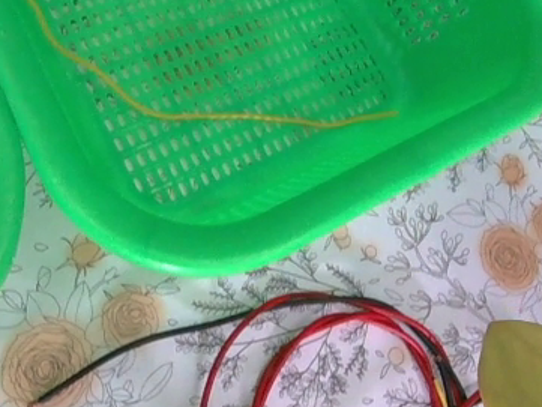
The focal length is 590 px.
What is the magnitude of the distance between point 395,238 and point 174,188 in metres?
0.127

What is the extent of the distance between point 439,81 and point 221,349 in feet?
0.630

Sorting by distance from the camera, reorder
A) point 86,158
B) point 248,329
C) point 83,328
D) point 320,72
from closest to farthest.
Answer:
point 86,158, point 83,328, point 248,329, point 320,72

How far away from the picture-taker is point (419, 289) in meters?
0.332

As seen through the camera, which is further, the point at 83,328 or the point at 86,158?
the point at 83,328

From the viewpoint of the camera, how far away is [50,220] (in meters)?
0.277

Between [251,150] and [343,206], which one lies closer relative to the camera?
[343,206]

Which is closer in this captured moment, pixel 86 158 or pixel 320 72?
pixel 86 158

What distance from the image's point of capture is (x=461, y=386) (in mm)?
319

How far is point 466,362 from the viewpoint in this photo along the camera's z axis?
1.084 ft

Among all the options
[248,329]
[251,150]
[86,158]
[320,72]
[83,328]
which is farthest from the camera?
[320,72]

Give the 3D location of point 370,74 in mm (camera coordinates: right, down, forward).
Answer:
(60, -79, 356)

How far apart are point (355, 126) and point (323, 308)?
0.105 m

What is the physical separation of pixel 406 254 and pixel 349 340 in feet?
0.195

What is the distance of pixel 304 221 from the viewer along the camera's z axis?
8.32 inches

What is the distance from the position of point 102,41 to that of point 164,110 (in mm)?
51

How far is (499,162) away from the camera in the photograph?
37.4 cm

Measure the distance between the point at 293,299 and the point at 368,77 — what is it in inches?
5.63

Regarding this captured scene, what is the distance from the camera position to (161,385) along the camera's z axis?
0.275 m

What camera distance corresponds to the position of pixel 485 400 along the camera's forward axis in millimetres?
101

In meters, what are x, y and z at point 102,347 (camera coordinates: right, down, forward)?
(-0.078, 0.066, 0.271)

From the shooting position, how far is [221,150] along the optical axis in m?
0.312

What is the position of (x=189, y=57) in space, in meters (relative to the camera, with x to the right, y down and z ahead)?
(-0.045, -0.081, 0.319)
